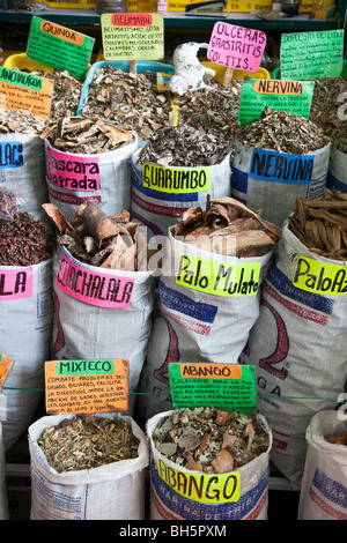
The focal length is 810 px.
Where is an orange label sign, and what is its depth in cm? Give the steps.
Location: (87, 386)
Endpoints: (45, 387), (127, 385)
Span in the image = √((127 - 45)² + (387 - 385)²) = 82 px
Physical span ≈ 24.5 cm
Depth = focal length · physical span / span in the image = 810 · 24.5 / 82 = 242.0 cm
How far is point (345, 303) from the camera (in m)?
2.364
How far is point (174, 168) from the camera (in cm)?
260.1
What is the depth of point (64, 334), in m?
2.574
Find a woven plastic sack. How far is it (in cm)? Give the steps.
Location: (196, 322)
Endpoints: (142, 417), (235, 258)
Span in the image = √((235 - 142)² + (417 - 258)²) = 184 px
Physical span ≈ 56.8 cm
Depth = focal length · physical span / span in the image = 810 · 56.8 / 184 = 250.0 cm
